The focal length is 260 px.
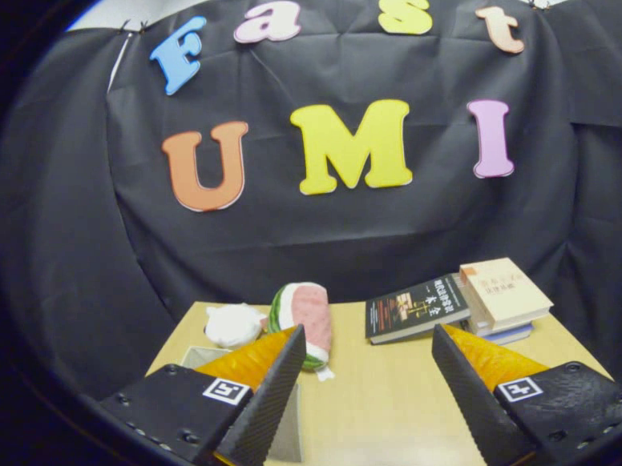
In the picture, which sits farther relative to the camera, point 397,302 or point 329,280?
point 329,280

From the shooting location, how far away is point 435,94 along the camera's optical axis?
2.042 ft

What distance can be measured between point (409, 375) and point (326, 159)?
27.71 inches

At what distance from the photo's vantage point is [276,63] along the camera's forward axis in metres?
0.653

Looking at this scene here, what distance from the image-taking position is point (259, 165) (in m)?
0.783

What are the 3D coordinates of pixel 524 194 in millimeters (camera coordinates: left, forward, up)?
(-751, 680, 149)

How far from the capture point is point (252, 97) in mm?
711

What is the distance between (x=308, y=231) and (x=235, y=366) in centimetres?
72.7

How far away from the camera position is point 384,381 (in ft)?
1.490

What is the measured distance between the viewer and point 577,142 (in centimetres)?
52.8

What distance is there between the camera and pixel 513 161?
0.648 metres

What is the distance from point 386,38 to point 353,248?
81.8 cm

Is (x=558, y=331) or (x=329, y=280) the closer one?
(x=558, y=331)

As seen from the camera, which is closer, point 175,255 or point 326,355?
point 326,355

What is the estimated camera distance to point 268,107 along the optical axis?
0.717m

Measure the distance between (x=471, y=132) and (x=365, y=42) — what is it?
0.494m

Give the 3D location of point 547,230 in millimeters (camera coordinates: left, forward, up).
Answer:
(-907, 697, -7)
